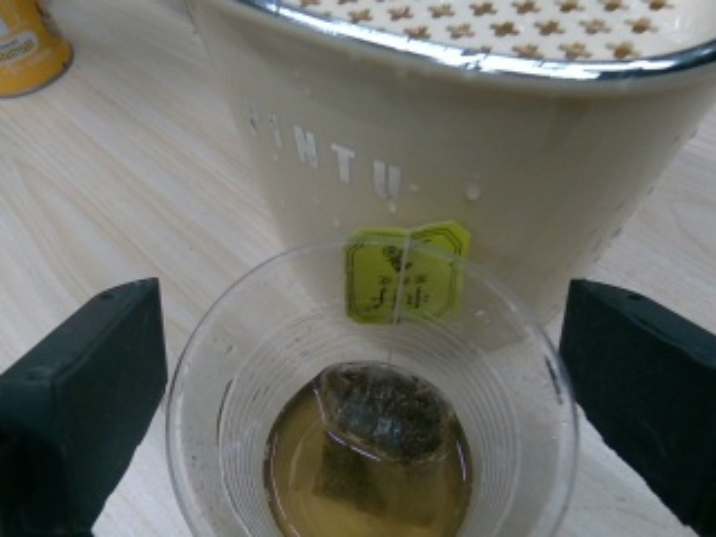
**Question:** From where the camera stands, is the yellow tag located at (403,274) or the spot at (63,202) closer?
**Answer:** The yellow tag located at (403,274).

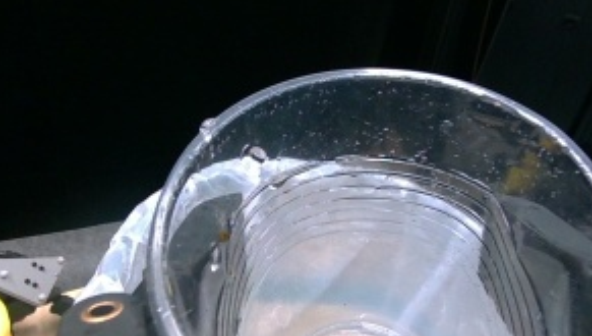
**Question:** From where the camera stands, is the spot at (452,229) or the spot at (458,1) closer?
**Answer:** The spot at (452,229).

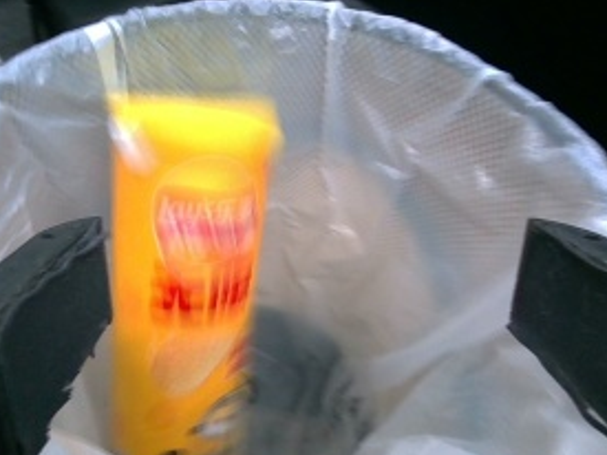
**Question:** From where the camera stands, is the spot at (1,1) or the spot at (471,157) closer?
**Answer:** The spot at (471,157).

